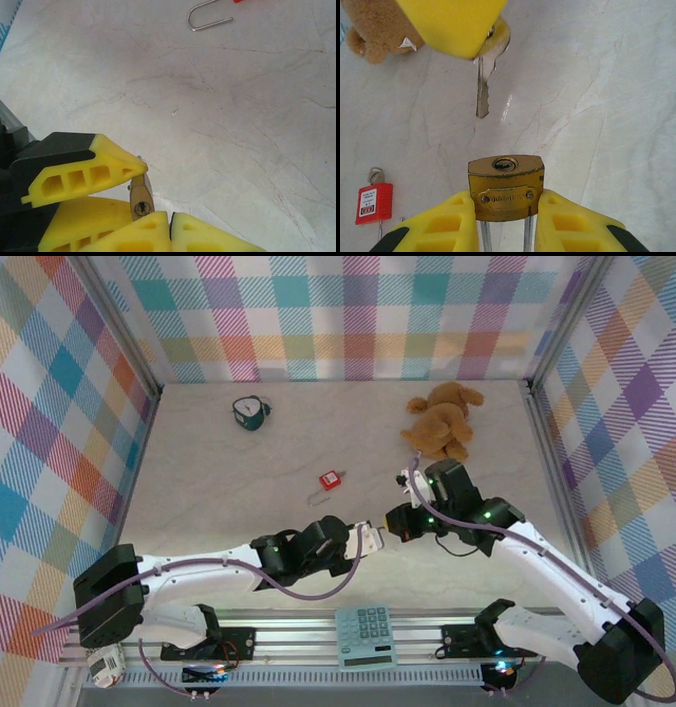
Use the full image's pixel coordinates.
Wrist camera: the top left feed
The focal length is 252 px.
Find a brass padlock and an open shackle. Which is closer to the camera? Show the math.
Brass padlock: pixel (141, 201), depth ≈ 13.8 cm
Open shackle: pixel (208, 16), depth ≈ 30.1 cm
Compare the depths: 13.8 < 30.1
Closer to the camera: brass padlock
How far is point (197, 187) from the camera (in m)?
0.272
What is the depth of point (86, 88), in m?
0.398
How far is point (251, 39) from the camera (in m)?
0.268
